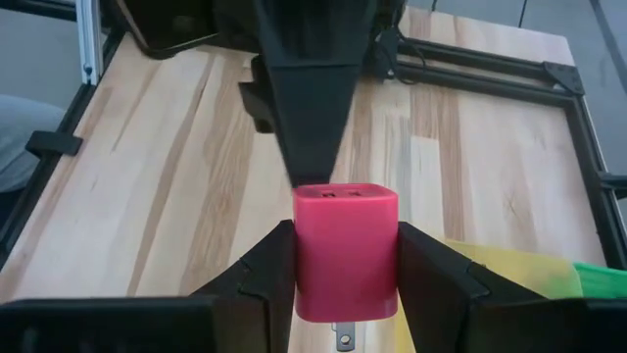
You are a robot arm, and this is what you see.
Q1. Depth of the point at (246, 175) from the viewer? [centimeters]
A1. approx. 42 cm

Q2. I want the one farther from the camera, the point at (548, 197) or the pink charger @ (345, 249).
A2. the point at (548, 197)

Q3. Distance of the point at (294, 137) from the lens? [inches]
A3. approx. 4 in

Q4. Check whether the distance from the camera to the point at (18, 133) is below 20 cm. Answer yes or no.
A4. no

